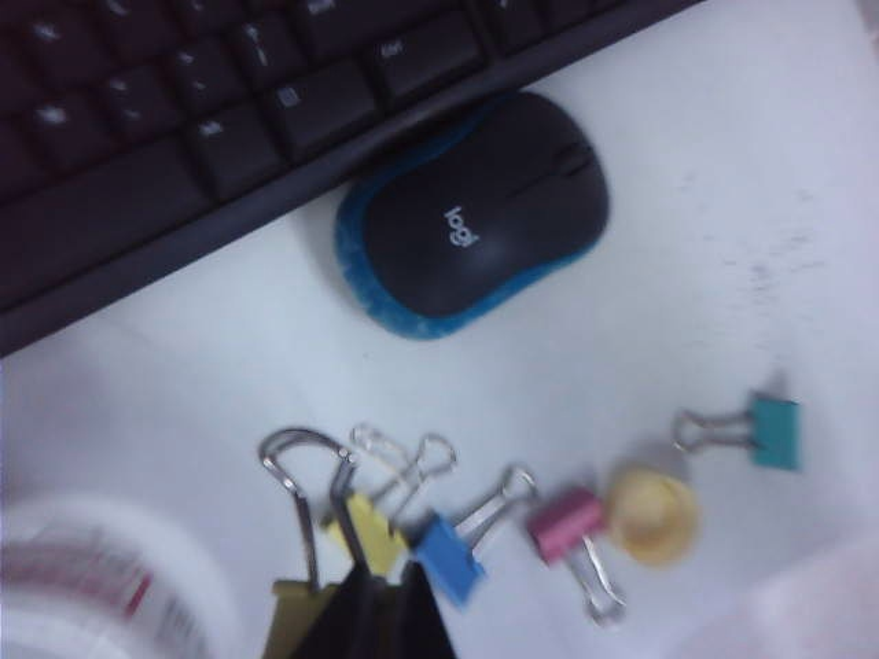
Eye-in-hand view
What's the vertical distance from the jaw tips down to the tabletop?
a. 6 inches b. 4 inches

b. 4 inches

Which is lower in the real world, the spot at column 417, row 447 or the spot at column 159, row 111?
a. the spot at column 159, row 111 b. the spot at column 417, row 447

b. the spot at column 417, row 447

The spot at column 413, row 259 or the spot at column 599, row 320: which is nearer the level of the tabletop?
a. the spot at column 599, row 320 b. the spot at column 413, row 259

a. the spot at column 599, row 320

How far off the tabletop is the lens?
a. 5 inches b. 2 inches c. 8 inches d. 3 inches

c. 8 inches

